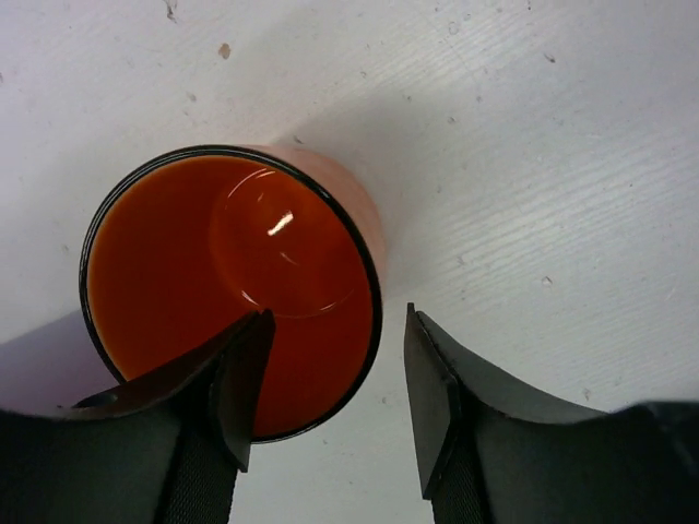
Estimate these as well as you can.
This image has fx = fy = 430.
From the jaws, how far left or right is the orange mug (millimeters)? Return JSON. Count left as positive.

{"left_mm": 53}

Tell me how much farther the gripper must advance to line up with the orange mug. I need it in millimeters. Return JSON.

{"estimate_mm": 52}

